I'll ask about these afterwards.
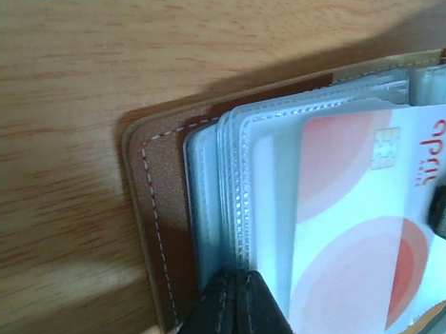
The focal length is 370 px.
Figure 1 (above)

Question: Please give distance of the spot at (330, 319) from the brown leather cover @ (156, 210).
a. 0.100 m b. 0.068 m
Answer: b

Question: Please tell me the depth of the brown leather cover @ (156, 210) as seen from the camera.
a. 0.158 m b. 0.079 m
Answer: b

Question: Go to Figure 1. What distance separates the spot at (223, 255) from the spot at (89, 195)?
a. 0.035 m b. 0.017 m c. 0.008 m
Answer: a

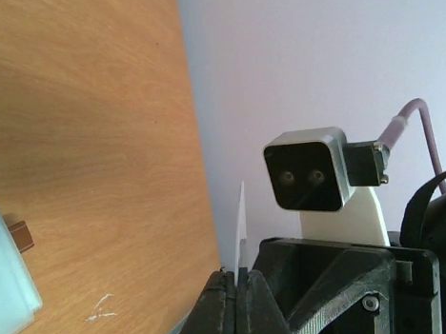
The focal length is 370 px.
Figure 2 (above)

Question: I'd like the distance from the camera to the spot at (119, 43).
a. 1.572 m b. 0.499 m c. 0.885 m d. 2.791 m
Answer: b

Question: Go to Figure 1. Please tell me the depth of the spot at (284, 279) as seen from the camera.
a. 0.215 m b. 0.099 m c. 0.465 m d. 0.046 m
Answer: b

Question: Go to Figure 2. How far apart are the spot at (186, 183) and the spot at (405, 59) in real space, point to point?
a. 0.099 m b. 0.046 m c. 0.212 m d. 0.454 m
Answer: d

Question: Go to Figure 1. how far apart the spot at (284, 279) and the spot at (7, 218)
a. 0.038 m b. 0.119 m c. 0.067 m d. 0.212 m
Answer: c

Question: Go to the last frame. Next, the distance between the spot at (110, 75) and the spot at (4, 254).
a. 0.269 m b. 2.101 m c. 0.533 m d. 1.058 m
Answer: a

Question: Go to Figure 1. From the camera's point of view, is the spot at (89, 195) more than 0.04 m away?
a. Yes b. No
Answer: a

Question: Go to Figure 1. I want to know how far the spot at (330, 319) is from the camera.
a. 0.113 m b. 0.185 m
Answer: a

